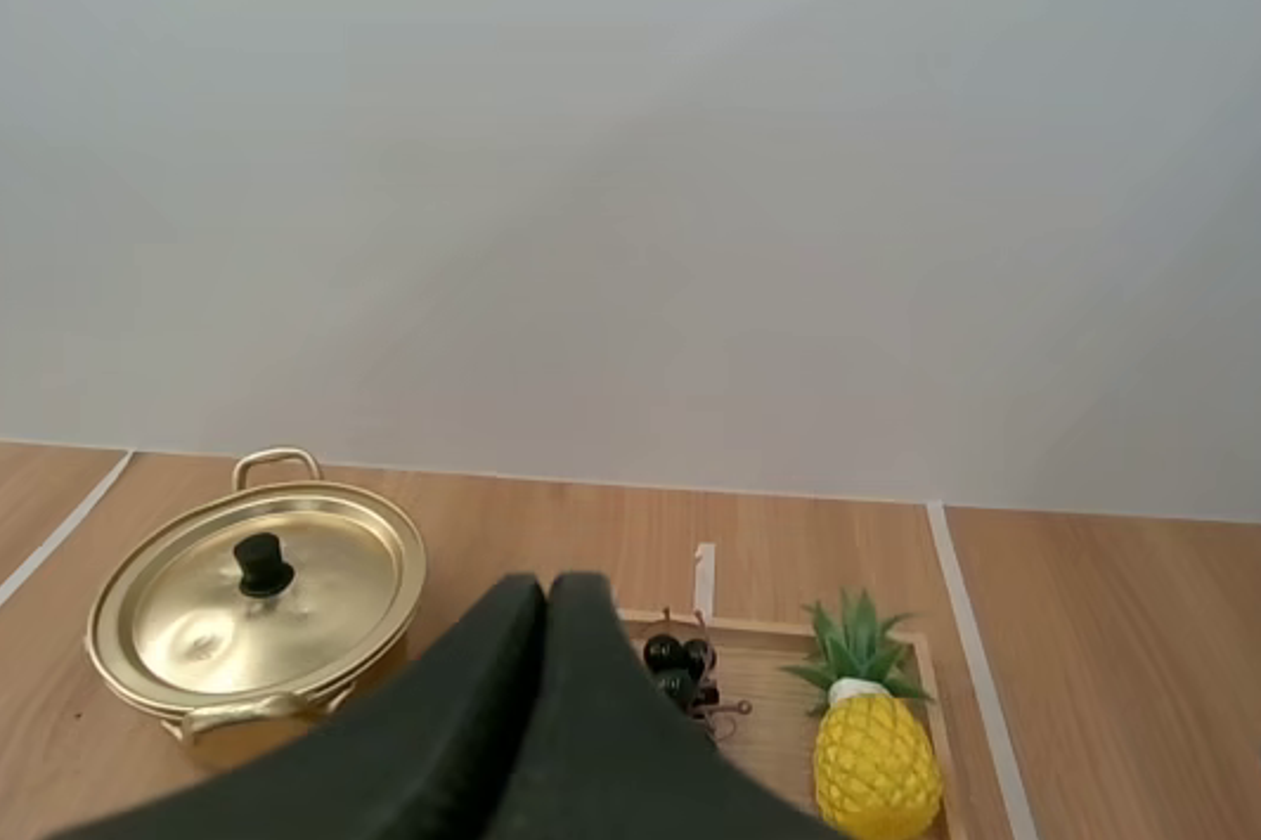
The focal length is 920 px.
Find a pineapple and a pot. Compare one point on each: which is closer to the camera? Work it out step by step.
Pineapple: at (876, 765), depth ≈ 41.1 cm
Pot: at (266, 604), depth ≈ 47.5 cm
Compare the depths: 41.1 < 47.5
Closer to the camera: pineapple
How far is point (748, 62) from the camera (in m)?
0.522
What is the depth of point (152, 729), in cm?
49.8
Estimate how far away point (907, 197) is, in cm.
55.4
